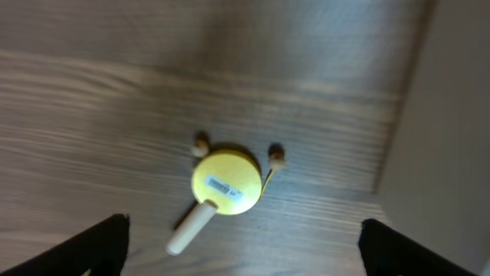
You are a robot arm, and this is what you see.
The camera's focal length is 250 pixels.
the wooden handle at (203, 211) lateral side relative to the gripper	left
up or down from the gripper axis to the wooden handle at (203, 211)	down
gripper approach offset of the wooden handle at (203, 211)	0.07 meters
